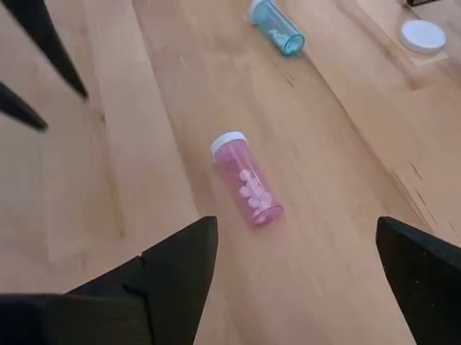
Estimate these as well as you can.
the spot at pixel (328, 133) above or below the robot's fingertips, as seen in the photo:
Above.
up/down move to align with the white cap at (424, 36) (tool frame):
76 mm up.
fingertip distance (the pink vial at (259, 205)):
96 mm.
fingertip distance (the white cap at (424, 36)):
292 mm.
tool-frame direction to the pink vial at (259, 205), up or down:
Down.
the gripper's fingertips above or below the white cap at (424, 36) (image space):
Below.
